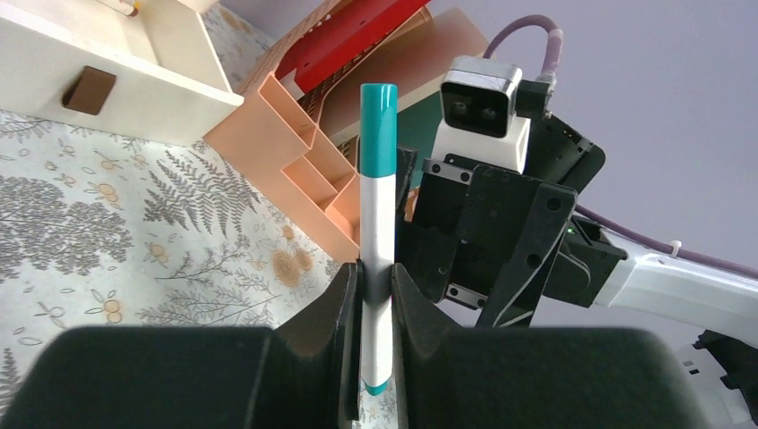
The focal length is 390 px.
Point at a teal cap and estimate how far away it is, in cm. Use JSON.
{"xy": [377, 152], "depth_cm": 12.7}
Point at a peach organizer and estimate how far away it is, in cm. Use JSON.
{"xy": [269, 138], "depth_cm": 42.5}
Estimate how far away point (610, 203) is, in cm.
71.4
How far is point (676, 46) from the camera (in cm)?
65.8
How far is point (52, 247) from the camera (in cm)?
24.5
